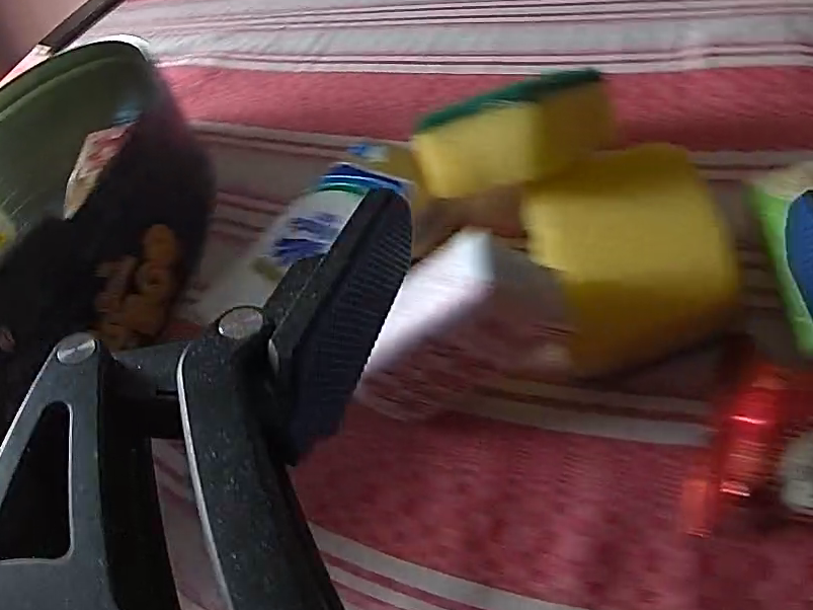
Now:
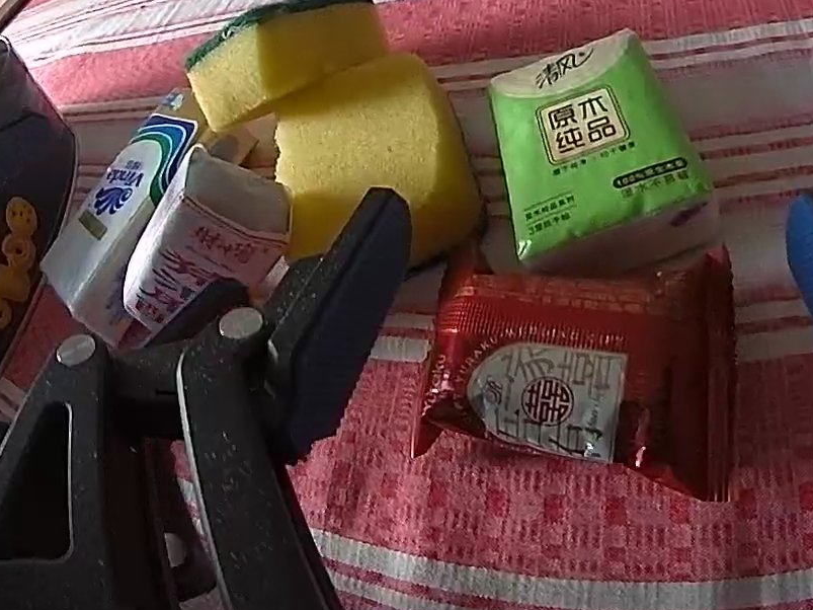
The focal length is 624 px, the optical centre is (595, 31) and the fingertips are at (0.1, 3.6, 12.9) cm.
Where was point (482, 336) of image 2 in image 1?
[788, 424]
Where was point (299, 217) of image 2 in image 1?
[578, 306]
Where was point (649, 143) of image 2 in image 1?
out of view
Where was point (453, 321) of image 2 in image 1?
[752, 411]
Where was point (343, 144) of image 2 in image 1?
[621, 234]
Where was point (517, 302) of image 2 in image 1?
out of view
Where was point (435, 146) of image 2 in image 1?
[716, 244]
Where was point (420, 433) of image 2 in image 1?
[709, 511]
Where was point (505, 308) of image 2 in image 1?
[807, 399]
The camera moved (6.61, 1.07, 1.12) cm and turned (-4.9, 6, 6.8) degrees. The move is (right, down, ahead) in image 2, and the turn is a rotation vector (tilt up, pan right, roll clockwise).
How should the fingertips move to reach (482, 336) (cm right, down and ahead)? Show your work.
In image 1: (788, 424)
Lens distortion: too large to triangulate
Estimated depth ≈ 11.3 cm
Right of the camera ≈ -2.3 cm
Down from the camera ≈ 6.1 cm
From the fingertips = (right, down, depth) − fingertips = (-2.3, 6.1, 11.3) − (0.1, 3.6, 12.9) = (-2.4, 2.5, -1.6) cm
If I closed now, would that point be between the fingertips? no
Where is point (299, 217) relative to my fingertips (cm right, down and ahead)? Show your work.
In image 1: (578, 306)
Lens distortion: too large to triangulate
Estimated depth ≈ 15.0 cm
Right of the camera ≈ -8.0 cm
Down from the camera ≈ 5.0 cm
From the fingertips = (right, down, depth) − fingertips = (-8.0, 5.0, 15.0) − (0.1, 3.6, 12.9) = (-8.1, 1.4, 2.1) cm
If I closed now, would that point be between the fingertips? no
